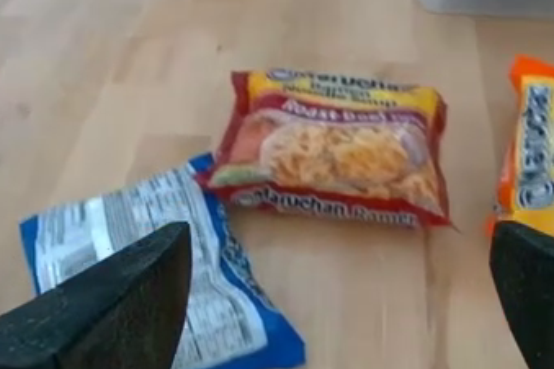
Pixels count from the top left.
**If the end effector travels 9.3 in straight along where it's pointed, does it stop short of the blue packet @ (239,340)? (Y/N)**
N

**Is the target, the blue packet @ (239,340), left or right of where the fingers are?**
Looks like left.

